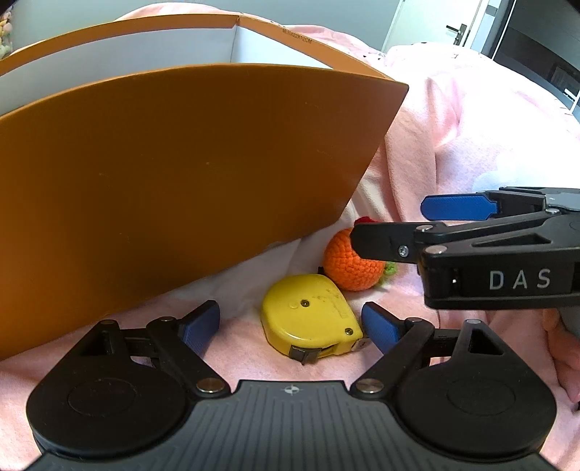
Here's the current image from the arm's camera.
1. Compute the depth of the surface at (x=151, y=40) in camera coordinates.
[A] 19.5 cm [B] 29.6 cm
A
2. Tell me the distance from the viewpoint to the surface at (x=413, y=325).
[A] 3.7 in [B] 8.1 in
A
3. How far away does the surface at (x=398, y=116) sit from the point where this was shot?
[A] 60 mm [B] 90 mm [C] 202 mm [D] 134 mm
C
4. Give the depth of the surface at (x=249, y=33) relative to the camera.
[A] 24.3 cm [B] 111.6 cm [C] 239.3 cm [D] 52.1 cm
A
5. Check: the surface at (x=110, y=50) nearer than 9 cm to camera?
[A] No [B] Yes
A
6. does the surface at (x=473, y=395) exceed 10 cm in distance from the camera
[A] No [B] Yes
A
